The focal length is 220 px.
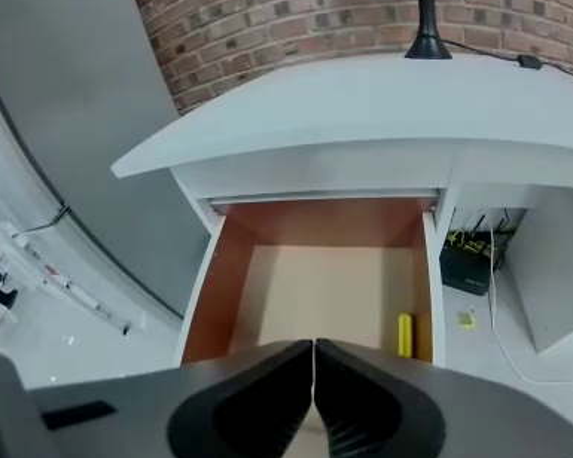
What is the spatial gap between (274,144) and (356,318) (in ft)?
0.85

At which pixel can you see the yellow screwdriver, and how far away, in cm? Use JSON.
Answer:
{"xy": [405, 335], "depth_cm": 25.0}

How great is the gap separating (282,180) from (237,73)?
637mm

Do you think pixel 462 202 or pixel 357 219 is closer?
pixel 357 219

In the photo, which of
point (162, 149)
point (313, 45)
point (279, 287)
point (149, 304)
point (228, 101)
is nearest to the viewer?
point (162, 149)

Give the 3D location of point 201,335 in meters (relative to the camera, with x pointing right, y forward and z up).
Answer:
(-0.117, 0.283, -0.142)

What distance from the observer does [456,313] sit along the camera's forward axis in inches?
24.83

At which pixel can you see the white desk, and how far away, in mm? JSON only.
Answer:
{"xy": [441, 110], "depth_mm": 121}

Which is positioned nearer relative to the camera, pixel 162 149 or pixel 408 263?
pixel 162 149

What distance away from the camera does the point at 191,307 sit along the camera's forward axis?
0.28 meters

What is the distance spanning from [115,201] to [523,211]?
1310 millimetres

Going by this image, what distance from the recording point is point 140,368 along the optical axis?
0.89m

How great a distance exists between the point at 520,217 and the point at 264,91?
37.69 inches

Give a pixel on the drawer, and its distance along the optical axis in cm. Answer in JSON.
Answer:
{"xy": [237, 263], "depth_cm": 36.5}

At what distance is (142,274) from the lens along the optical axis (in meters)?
0.61

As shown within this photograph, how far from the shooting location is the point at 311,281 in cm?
34.7

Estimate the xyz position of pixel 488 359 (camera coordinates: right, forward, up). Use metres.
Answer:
(0.634, 0.484, -0.423)

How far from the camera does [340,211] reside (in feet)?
0.90

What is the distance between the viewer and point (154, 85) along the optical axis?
62.1 centimetres

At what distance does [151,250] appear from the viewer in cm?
64.4
